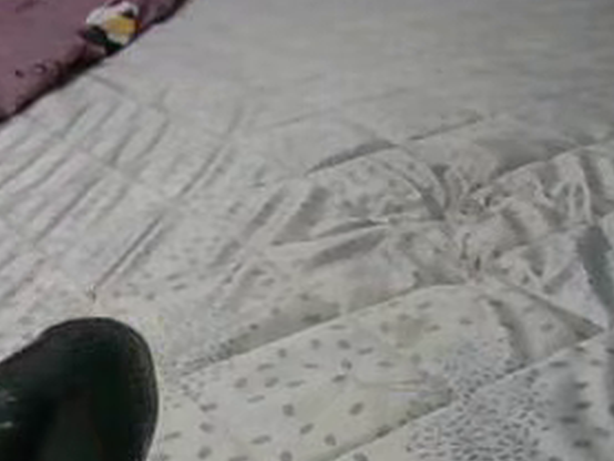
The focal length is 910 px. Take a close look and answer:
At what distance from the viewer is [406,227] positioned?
1.843 feet

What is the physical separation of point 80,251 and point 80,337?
487 mm

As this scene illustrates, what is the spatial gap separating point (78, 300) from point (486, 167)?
11.72 inches

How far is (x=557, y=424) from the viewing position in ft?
1.223

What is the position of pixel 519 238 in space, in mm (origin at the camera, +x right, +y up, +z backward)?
(128, -5, -537)

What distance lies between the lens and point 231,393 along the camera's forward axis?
41.6 centimetres

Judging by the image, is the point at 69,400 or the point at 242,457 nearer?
the point at 69,400

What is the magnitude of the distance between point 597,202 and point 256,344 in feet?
0.842

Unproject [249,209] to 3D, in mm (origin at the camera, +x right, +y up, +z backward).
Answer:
(-37, 12, -603)

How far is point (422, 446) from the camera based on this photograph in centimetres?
36.8

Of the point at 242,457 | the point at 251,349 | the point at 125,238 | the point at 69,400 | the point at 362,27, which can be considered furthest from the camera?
the point at 362,27

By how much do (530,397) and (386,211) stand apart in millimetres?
217

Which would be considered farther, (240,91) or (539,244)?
(240,91)

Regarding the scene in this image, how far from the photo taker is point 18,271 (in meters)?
0.546

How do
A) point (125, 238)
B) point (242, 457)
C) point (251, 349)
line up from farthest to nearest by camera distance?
point (125, 238), point (251, 349), point (242, 457)

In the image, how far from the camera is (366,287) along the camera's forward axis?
0.497 metres

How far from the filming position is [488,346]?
0.433 metres

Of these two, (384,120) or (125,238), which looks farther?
(384,120)

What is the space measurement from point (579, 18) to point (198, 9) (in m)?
0.449

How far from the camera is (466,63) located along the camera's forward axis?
870 mm

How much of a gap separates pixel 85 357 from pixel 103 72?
0.859 m

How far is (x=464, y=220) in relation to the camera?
565mm

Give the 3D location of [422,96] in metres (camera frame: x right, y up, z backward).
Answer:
(0.100, 0.114, -0.786)
